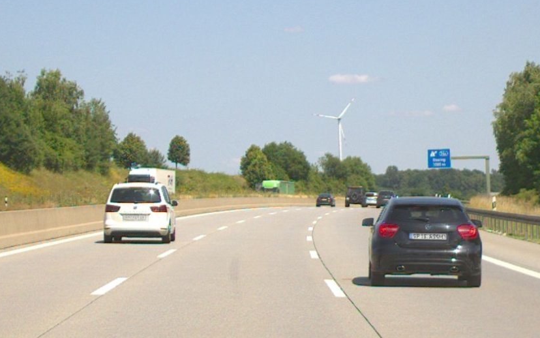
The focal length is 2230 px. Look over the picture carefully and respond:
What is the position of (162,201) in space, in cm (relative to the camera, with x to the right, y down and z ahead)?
(-285, 85, 5953)

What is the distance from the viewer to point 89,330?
2321 cm

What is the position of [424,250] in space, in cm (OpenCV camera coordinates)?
(234, 123, 3378)

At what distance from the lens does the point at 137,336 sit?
2226 cm

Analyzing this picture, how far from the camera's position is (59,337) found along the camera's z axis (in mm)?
22079

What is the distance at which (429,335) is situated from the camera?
22867mm

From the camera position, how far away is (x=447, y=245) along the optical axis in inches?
1327

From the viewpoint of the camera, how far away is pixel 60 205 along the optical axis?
6460 cm

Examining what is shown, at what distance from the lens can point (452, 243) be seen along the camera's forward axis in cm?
3377

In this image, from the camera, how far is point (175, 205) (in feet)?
195

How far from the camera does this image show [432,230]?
1323 inches
